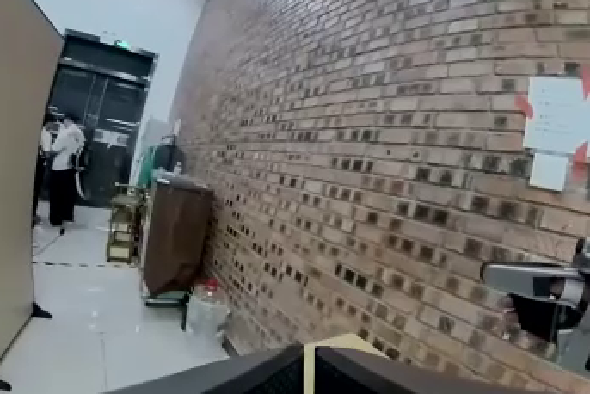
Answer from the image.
the brown cabinet at 174,241 width, estimated: 0.5 m
depth to the brown cabinet at 174,241: 1.8 m
